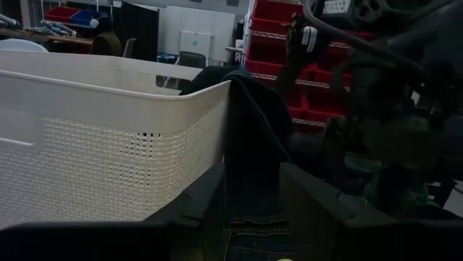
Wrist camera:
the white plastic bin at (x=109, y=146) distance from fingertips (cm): 13.7
